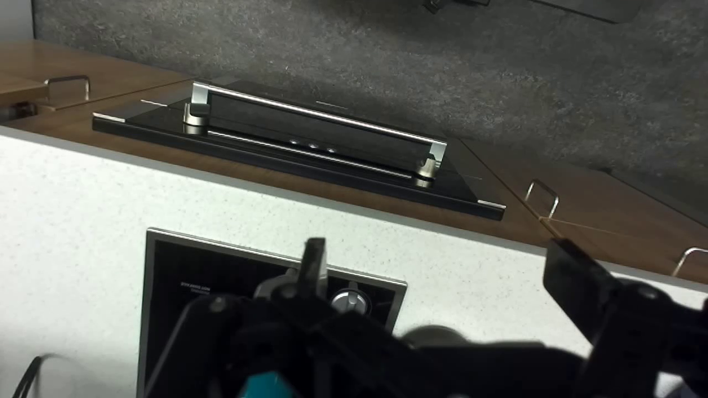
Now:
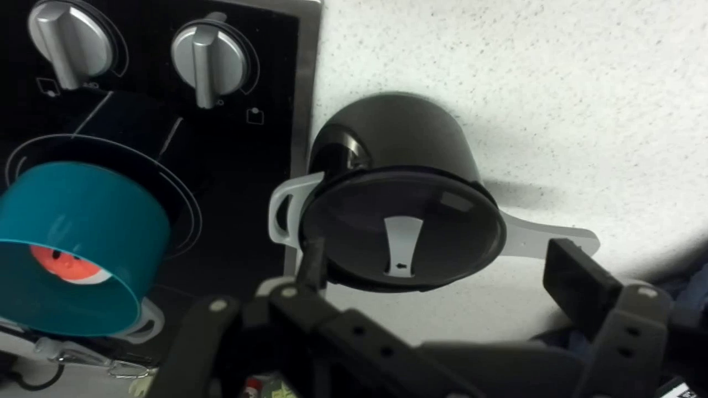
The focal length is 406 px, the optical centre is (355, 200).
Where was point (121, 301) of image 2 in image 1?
out of view
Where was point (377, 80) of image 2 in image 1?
[428, 319]
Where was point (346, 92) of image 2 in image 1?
[411, 323]
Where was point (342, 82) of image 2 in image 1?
[410, 318]
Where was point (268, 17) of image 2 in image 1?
[381, 290]
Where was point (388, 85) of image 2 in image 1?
[433, 322]
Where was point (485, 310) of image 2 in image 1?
out of view
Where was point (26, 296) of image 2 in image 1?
out of view
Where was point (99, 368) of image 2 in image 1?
out of view
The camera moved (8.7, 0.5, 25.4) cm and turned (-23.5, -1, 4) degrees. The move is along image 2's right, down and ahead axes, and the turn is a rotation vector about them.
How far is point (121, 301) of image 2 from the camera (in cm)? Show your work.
Same point in image 1: out of view, so can't triangulate
Estimated depth ≈ 30.8 cm
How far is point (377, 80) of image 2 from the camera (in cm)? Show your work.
Same point in image 1: (428, 319)
Lens distortion: small
Without the rotation = (428, 319) rotated by (23.5, 1, -4) degrees = (435, 144)
Parallax in y = 144 - 80 = 64 px
Pixels from centre = 144 - 200 = -56 px
Depth = (focal length * move down - pixels from centre * move ahead) / parallax = (406 * 0.5 - (-56) * 25.4) / 64 = (203 - (-1422.4)) / 64 = 1625.4 / 64 = 25.4 cm
